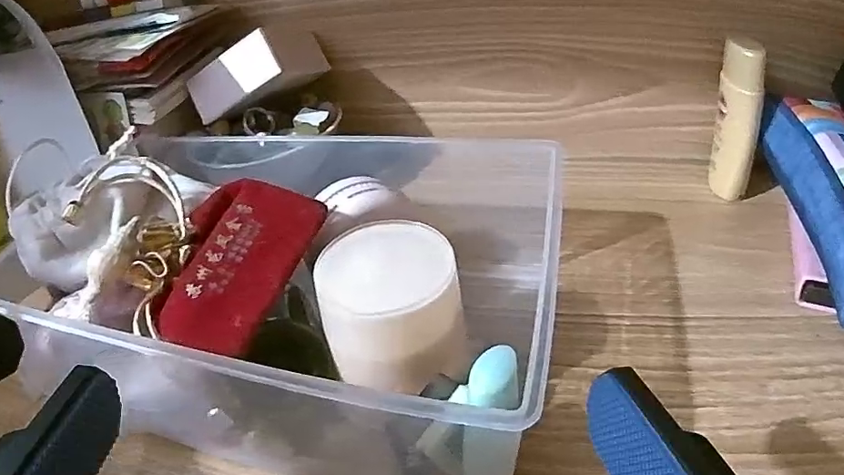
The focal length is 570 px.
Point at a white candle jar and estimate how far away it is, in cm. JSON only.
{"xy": [388, 300], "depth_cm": 19.3}
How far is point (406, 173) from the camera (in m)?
0.289
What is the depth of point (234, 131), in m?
0.362
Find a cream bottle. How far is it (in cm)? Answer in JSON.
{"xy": [738, 118], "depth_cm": 27.3}
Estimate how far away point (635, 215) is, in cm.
31.4
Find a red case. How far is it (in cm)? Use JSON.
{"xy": [242, 263], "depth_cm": 21.5}
